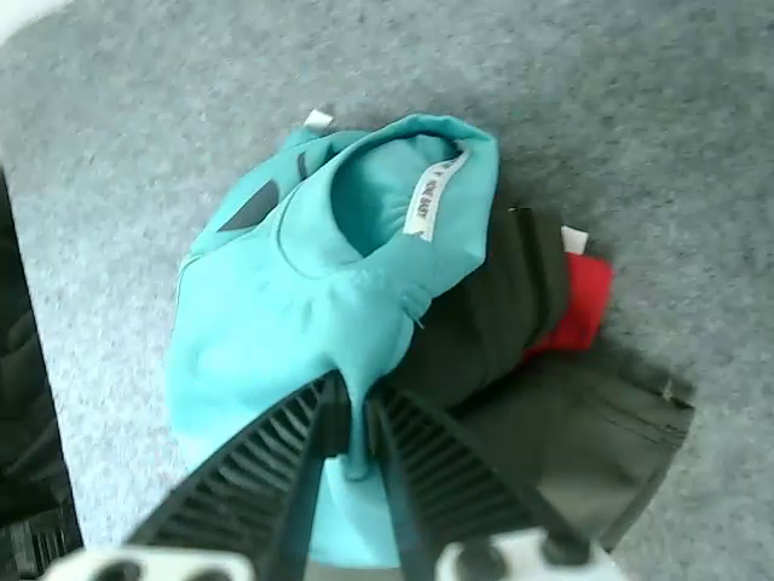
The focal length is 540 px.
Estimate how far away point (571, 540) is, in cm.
7.8
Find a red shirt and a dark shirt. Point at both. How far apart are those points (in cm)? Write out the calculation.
Red shirt: pixel (579, 304), depth ≈ 24.3 cm
Dark shirt: pixel (508, 304), depth ≈ 20.7 cm
Offset in the image plane ≈ 4.0 cm
Depth offset = 24.3 - 20.7 = 3.6 cm
Straight-line distance = √(offset in the image plane² + depth offset²) = √(4.0² + 3.6²) = 5.4 cm
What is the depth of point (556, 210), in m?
0.267
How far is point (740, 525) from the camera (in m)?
0.239
